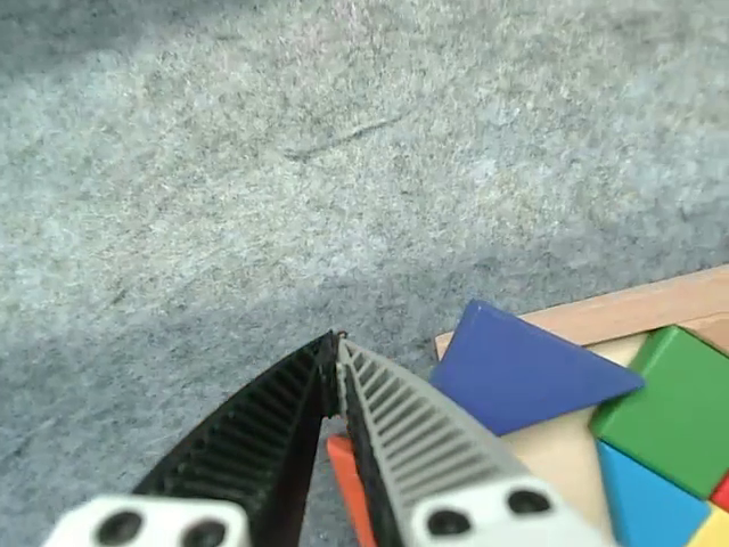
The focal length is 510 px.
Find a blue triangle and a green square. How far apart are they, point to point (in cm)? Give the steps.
Blue triangle: at (515, 375), depth ≈ 12.8 cm
Green square: at (669, 424), depth ≈ 13.3 cm
Gap in the image plane ≈ 4.3 cm
Depth gap = 13.3 - 12.8 = 0.5 cm
Distance = √(gap in the image plane² + depth gap²) = √(4.3² + 0.5²) = 4.3 cm
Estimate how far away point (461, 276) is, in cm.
14.1
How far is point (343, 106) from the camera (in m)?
0.138
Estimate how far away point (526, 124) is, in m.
0.137
